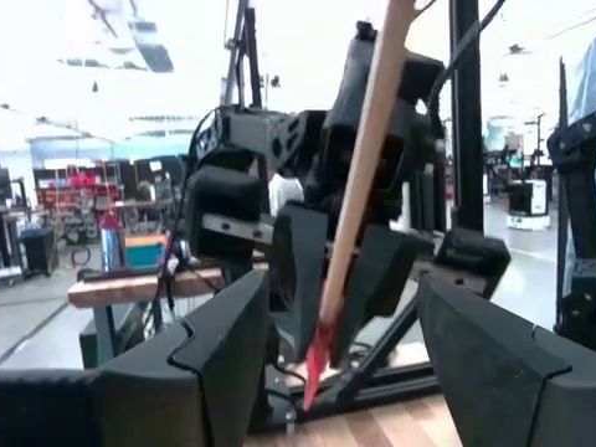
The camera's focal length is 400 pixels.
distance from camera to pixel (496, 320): 76 mm.
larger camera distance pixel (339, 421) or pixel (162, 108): Pixel (162, 108).
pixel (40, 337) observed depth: 3418 mm.
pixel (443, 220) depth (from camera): 621 mm.
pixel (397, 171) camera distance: 226 mm.
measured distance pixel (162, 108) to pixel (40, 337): 3034 mm.
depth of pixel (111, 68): 5046 mm.
